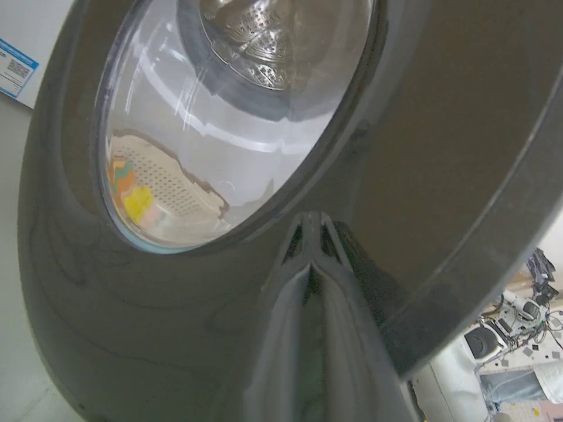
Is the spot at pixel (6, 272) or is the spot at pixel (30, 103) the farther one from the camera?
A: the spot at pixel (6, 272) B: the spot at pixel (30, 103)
B
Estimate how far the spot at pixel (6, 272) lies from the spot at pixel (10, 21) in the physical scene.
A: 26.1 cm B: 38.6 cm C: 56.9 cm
B
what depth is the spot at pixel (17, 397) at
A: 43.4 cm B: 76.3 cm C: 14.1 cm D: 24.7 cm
A
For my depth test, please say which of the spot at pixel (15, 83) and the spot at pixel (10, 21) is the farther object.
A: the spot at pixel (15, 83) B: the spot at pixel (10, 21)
A
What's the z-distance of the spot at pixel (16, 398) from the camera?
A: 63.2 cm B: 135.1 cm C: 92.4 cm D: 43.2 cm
D
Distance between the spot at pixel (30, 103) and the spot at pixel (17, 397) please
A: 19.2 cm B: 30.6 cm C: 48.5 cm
C
